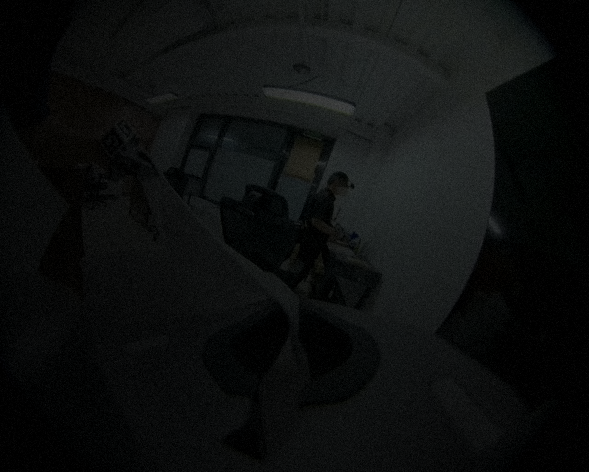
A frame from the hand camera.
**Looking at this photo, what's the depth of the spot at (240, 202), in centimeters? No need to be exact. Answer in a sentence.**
From where the picture was taken, the spot at (240, 202) is about 68 centimeters away.

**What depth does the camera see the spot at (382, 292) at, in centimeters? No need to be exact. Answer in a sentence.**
From the look of it, the spot at (382, 292) is 100 centimeters from the camera.

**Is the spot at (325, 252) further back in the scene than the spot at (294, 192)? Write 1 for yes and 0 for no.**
0

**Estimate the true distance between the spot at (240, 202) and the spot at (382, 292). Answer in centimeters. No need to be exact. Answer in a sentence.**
The Euclidean distance from the spot at (240, 202) to the spot at (382, 292) measures 126 centimeters.

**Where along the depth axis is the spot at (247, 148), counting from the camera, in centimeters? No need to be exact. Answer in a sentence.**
From the lens, the spot at (247, 148) is about 260 centimeters away.

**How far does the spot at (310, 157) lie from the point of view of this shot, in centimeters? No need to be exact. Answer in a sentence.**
The camera is separated from the spot at (310, 157) by 252 centimeters.

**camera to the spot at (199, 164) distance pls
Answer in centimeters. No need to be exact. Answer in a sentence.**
From where the picture was taken, the spot at (199, 164) is about 273 centimeters away.

